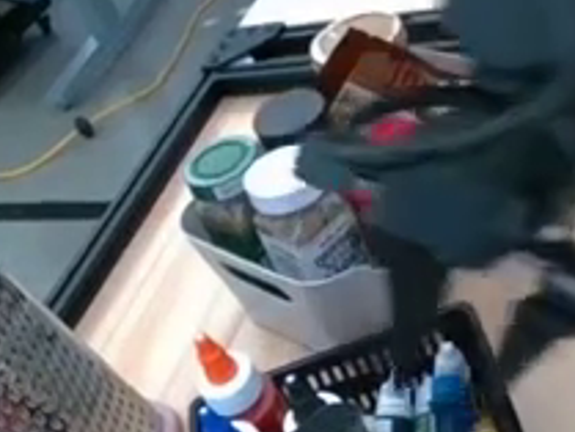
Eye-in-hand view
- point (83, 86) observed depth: 2902 mm
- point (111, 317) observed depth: 630 mm
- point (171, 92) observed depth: 2704 mm
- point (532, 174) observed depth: 290 mm
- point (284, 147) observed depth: 506 mm
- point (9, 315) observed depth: 437 mm
